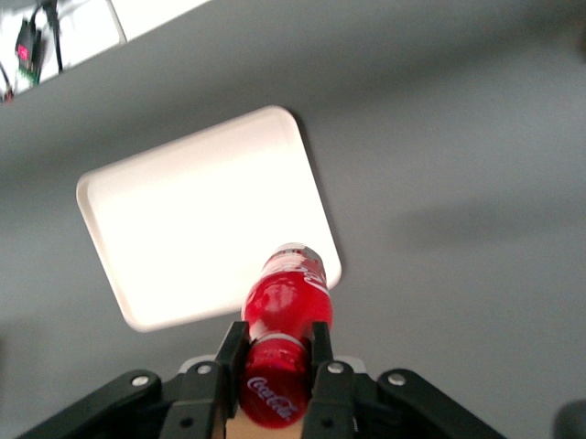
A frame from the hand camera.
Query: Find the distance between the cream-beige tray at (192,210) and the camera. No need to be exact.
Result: 21 inches
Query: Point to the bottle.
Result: (286,302)
